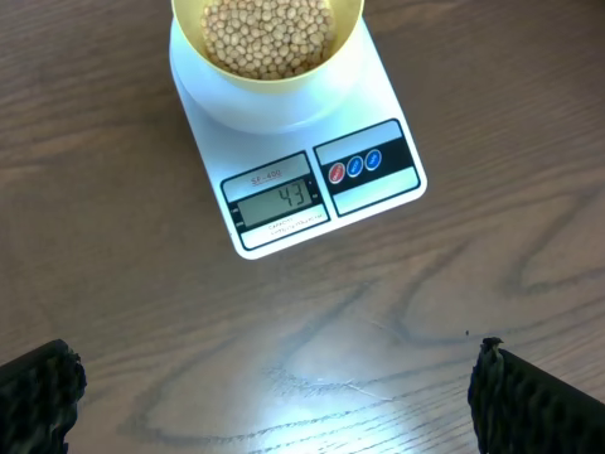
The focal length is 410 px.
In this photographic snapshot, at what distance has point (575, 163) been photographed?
335 millimetres

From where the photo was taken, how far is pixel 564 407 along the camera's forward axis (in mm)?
70

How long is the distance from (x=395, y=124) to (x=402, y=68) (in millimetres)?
61

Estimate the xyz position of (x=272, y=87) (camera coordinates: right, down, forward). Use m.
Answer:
(-0.019, -0.087, 0.256)

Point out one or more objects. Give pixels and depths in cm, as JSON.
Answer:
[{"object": "white scale", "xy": [303, 189], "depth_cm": 30.4}]

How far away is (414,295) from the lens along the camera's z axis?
1.042 ft

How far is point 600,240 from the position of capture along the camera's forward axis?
329 millimetres

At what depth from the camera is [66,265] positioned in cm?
30.8

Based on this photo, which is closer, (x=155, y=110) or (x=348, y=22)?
(x=348, y=22)

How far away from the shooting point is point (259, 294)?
1.024 ft

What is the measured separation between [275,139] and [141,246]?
132mm

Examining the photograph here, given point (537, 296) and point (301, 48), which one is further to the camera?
point (537, 296)

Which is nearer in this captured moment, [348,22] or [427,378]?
[348,22]

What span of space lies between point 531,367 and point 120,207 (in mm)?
302

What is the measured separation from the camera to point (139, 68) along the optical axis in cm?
32.8

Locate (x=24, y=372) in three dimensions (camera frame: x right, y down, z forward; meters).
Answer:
(-0.054, 0.028, 0.075)

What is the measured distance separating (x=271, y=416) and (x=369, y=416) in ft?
0.24

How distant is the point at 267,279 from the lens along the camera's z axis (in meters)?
0.31
